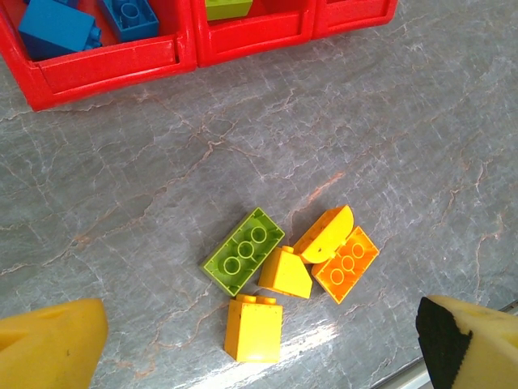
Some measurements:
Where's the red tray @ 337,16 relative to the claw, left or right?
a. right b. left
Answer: a.
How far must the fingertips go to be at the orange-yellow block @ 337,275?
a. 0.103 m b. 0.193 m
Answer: b.
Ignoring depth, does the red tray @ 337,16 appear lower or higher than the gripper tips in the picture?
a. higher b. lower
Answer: a.
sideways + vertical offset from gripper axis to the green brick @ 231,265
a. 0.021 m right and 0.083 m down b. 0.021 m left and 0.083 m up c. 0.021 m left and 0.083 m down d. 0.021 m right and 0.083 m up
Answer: c.
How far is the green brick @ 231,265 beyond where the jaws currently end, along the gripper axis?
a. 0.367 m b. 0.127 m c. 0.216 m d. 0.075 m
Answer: b.
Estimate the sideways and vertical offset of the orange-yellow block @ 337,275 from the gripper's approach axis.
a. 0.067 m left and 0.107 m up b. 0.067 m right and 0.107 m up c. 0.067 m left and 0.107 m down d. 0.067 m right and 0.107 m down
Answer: d.
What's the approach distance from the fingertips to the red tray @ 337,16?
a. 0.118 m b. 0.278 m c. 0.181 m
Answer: b.
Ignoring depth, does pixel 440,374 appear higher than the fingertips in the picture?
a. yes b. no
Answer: b.
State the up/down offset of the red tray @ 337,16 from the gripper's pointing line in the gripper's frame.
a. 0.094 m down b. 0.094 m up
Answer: b.
